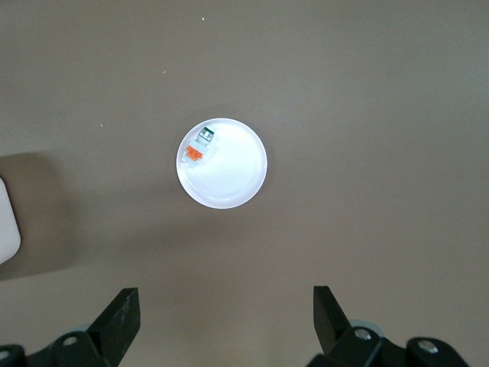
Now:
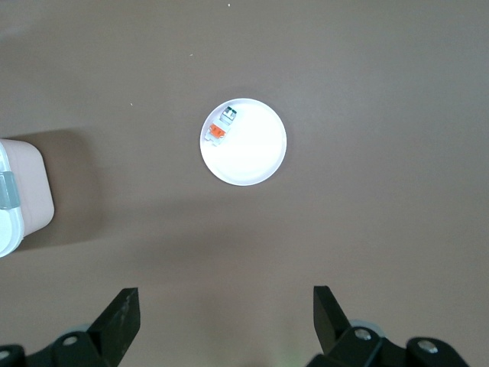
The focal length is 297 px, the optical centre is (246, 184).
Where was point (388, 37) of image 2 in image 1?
[368, 52]
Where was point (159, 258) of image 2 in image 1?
[137, 284]
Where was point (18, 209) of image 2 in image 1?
out of view
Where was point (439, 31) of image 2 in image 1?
[418, 47]
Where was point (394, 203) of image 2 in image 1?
[377, 220]
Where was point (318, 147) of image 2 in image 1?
[300, 166]
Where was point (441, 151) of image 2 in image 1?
[422, 167]
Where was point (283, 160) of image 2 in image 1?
[264, 181]
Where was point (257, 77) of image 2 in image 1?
[235, 95]
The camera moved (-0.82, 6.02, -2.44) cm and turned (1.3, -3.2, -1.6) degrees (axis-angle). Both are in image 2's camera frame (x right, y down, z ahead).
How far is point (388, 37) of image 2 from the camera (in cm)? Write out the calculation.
In image 1: (368, 52)
Lens distortion: small
With the camera's turn undone = (368, 52) rotated by (-1.3, 3.2, 1.6) degrees = (390, 61)
Shift in y = 61 - 37 = 24 px
Pixels from centre = 61 - 184 = -123 px
Depth = (focal length * move down - pixels from centre * move ahead) / shift = (297 * 6.02 - (-123) * (-2.44)) / 24 = (1787.94 - 300.12) / 24 = 1487.82 / 24 = 62.0 cm
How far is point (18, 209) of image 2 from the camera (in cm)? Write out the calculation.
In image 1: out of view, so can't triangulate
Depth by eye ≈ 52.6 cm
